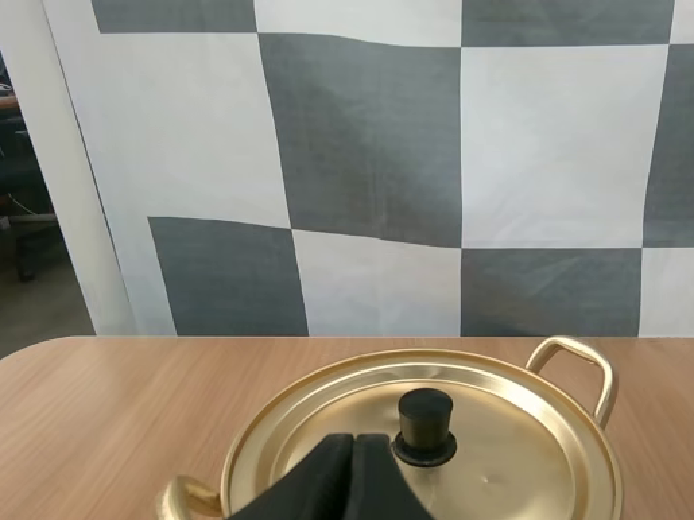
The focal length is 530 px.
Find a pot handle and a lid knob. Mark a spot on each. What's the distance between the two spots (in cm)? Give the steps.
Pot handle: pixel (186, 495), depth ≈ 19.2 cm
Lid knob: pixel (423, 443), depth ≈ 22.1 cm
Offset across the image ≈ 8.9 cm
Depth offset = 22.1 - 19.2 = 2.9 cm
Total distance = sqrt(offset across the image^2 + depth offset^2) = sqrt(8.9^2 + 2.9^2) = 9.4 cm
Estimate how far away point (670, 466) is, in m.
0.319
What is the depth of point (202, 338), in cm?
47.1
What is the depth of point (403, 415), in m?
0.216
